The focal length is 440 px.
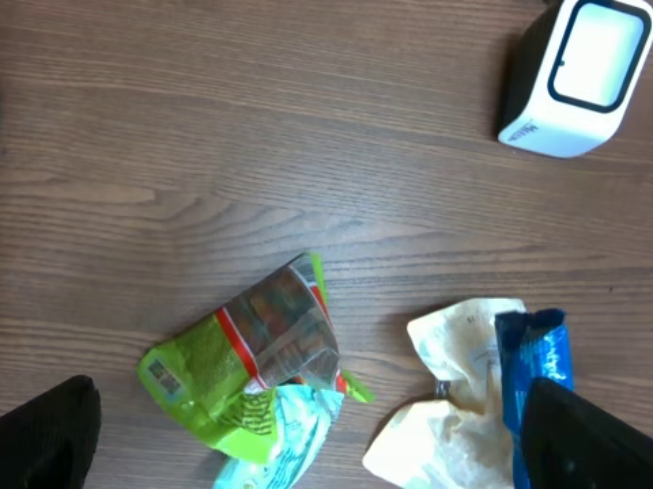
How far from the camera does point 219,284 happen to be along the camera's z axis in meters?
0.384

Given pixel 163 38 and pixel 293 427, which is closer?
pixel 293 427

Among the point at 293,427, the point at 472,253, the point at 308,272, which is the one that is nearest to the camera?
the point at 293,427

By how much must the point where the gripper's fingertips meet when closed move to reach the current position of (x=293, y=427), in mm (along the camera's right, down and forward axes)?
(-20, 107, 243)

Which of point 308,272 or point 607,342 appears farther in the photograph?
point 607,342

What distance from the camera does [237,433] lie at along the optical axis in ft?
1.052

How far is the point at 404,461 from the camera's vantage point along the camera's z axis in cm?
39.2

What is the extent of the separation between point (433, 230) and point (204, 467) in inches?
11.63

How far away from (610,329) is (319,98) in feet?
1.206

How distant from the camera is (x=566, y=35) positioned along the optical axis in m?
0.374

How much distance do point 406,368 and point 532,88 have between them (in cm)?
27.0

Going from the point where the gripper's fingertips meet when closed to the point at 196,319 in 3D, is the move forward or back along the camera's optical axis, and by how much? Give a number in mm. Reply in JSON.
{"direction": "forward", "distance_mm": 284}

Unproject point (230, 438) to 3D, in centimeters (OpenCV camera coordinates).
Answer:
(-7.1, 14.3, 32.0)

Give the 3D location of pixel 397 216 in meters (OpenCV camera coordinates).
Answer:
(0.066, -0.026, 0.419)

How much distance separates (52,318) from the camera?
0.357 meters

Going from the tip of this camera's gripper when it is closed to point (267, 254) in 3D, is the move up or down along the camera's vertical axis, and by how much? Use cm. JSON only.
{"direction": "up", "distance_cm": 2.5}

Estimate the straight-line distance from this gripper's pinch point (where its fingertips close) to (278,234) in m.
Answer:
0.308

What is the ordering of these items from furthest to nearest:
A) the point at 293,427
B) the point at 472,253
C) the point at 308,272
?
the point at 472,253 → the point at 308,272 → the point at 293,427

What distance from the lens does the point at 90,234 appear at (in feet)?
1.204

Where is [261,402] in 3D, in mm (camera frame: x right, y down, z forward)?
(-49, 118, 327)

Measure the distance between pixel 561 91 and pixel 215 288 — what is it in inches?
13.46

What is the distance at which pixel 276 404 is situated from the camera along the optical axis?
333mm

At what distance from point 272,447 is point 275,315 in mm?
98

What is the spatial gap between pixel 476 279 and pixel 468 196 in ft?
0.263

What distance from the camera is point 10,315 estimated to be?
0.351 meters

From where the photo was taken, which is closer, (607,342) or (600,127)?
(600,127)

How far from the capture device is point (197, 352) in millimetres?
352
